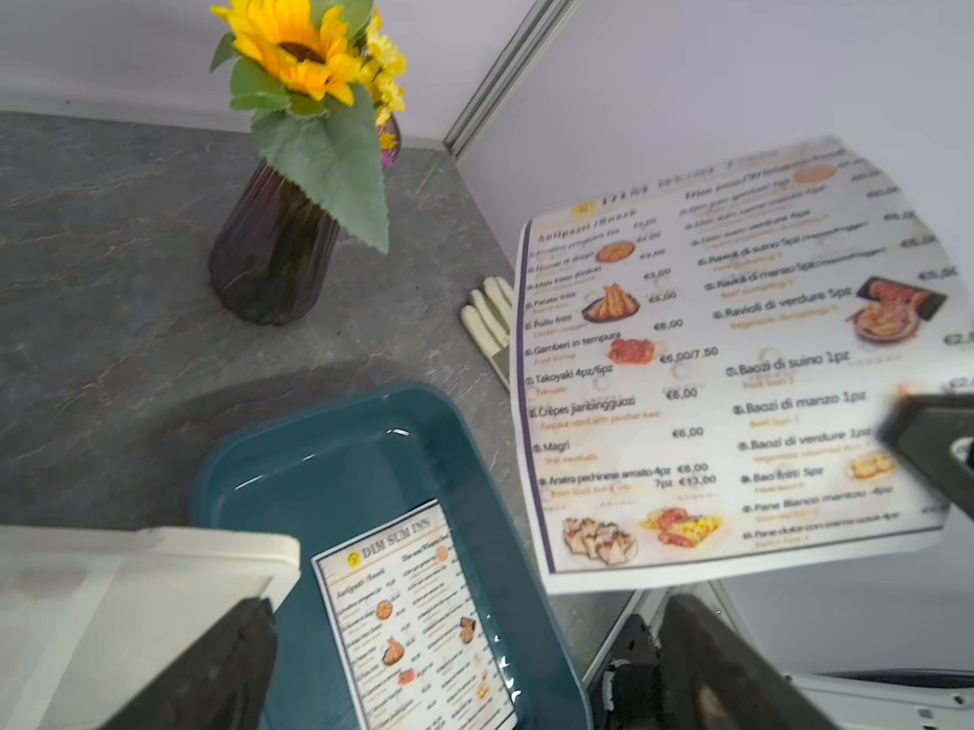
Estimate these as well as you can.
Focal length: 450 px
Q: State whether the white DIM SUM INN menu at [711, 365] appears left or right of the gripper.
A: right
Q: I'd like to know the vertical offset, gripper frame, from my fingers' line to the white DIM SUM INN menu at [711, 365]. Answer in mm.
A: 25 up
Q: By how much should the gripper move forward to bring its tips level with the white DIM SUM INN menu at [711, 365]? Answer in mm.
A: 66
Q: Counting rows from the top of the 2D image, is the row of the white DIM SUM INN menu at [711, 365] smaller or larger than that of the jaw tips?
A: smaller
